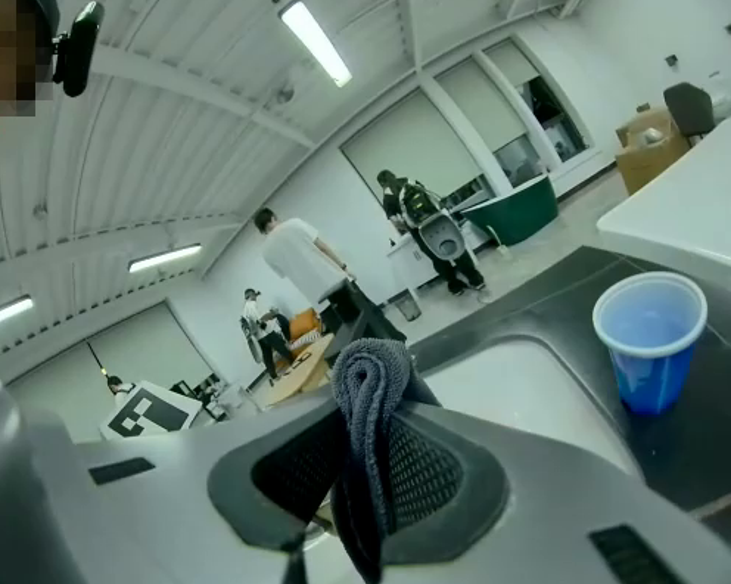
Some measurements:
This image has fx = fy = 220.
Prompt: Report the depth value at the surface at <254, 189>. Use m.
Response: 3.37 meters

Prompt: What distance is the surface at <506, 142> from the camera at, in m?
Response: 2.66 meters

Prompt: Say the depth of the surface at <532, 282>. Use m.
Response: 0.34 meters

